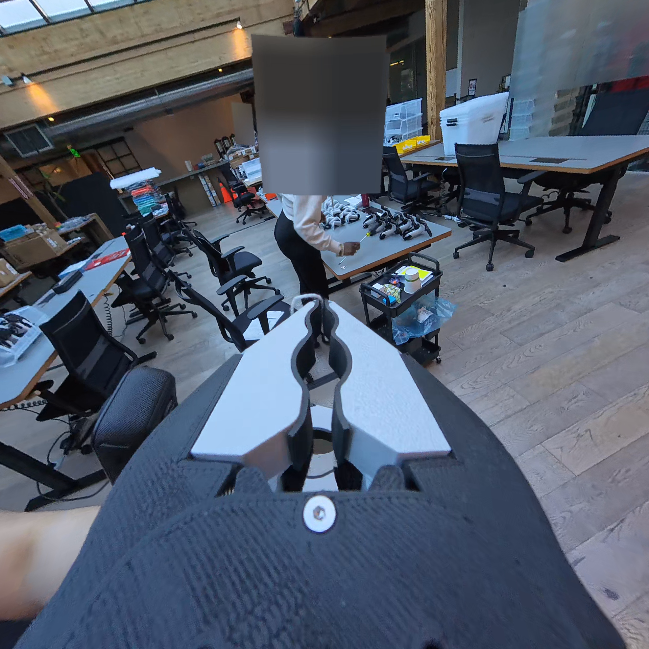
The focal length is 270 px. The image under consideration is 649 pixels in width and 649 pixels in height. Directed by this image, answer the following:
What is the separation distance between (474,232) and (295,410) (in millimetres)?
3445

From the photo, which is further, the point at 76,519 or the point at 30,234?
the point at 30,234

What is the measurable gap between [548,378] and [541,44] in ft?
15.457

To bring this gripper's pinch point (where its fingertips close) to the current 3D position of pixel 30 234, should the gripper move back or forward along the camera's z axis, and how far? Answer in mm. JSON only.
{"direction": "forward", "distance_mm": 4572}

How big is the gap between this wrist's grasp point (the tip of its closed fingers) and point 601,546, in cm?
157.4

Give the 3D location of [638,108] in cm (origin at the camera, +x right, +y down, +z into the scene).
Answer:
(253.7, -174.5, 220.1)

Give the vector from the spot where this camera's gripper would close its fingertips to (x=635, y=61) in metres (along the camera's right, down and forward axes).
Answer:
(3.316, -2.790, 2.747)

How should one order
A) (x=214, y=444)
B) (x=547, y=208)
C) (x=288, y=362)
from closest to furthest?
(x=214, y=444) < (x=288, y=362) < (x=547, y=208)

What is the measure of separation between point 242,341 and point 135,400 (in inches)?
60.53

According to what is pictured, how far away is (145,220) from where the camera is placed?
3.493 m

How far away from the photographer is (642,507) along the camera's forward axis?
3.475 ft

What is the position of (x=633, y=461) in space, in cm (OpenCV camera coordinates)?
(133.1, 59.0, 117.2)

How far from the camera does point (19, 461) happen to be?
1.542m

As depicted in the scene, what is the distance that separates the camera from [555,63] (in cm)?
351.0

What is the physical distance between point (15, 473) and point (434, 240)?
3408mm

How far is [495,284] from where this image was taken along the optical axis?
2312 millimetres

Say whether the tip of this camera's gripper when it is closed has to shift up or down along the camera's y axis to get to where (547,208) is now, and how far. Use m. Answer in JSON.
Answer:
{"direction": "up", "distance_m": 1.170}

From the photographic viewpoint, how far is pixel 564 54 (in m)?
3.392

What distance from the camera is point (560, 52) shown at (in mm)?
3422

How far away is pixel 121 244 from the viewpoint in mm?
3555

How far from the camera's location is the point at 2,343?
1.554 meters

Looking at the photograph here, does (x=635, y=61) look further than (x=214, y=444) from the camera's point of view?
Yes

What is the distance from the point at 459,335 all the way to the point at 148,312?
361.8 centimetres

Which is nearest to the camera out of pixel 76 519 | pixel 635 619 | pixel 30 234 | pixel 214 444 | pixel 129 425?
pixel 214 444

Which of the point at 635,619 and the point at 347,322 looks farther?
the point at 635,619

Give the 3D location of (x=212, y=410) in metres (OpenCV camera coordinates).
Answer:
(-0.031, 0.024, 0.075)

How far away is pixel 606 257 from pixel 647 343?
1.037 metres
